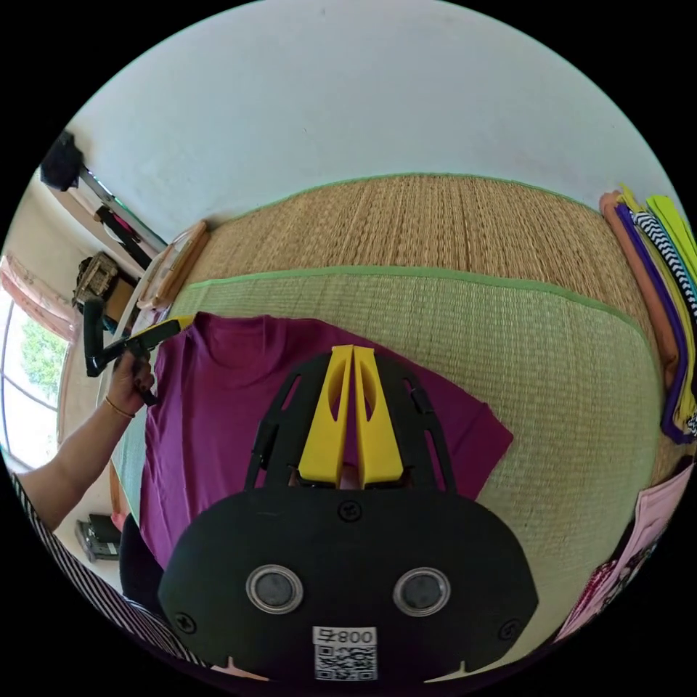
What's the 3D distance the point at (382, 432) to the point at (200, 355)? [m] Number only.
0.337
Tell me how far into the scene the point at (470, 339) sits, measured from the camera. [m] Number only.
0.165
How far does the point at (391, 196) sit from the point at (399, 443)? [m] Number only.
0.348
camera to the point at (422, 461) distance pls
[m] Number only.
0.061
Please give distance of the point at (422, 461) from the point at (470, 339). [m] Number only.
0.142
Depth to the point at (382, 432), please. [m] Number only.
0.071
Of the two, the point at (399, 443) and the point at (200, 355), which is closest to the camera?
point at (399, 443)
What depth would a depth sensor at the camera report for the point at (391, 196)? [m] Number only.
0.265
